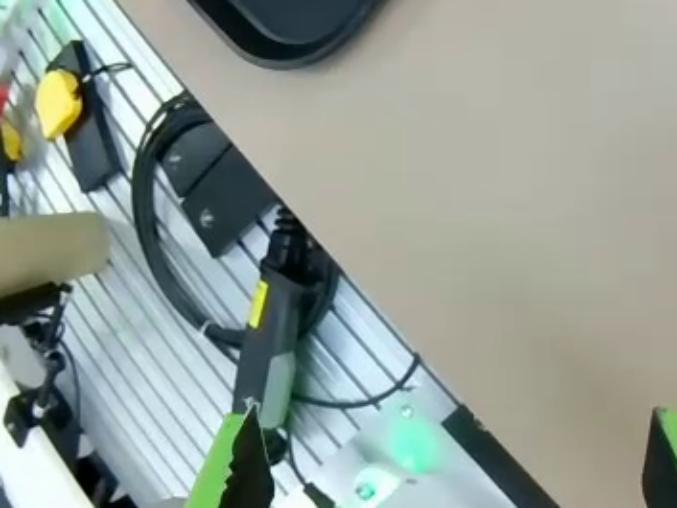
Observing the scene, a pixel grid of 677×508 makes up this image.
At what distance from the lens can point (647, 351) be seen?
286 mm

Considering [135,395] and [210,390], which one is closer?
[210,390]

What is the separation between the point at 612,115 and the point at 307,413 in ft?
1.31

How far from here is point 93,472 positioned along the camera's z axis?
0.80 meters

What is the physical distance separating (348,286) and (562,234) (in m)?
0.27

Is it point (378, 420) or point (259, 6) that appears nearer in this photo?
point (259, 6)

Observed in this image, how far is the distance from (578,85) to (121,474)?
694mm

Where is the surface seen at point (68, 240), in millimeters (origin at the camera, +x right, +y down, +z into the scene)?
(-270, -12, 659)

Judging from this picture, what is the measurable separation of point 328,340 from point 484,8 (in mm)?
336

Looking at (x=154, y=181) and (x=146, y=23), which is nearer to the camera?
(x=146, y=23)

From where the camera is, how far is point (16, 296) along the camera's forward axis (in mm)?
593

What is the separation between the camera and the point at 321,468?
1.865ft

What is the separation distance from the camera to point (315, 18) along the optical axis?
344mm

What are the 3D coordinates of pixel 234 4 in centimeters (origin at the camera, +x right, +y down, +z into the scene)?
(-6.1, -13.9, 37.2)

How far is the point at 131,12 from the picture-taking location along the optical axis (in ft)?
1.38

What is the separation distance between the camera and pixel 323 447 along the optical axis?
1.926 ft

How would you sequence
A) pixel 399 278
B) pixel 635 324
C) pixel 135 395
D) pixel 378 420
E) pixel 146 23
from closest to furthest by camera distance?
pixel 635 324
pixel 399 278
pixel 146 23
pixel 378 420
pixel 135 395

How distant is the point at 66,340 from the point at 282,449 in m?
0.33

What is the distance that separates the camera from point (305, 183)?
368 mm

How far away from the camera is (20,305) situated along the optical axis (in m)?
0.59

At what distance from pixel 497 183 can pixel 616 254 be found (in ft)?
0.21

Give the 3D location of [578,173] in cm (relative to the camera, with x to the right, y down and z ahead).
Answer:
(10.4, -3.5, 28.9)

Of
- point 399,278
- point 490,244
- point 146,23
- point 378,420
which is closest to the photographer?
point 490,244
